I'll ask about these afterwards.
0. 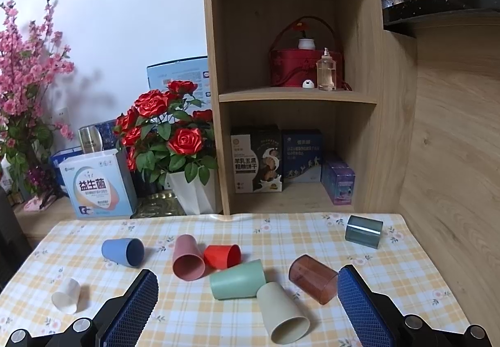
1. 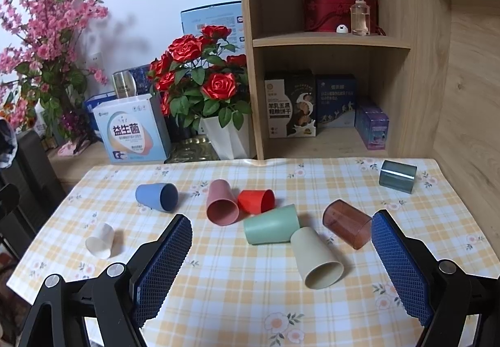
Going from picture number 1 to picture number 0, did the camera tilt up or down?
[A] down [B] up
[B]
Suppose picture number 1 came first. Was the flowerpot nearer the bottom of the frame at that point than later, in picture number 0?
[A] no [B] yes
[A]
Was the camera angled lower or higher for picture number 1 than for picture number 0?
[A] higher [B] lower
[B]
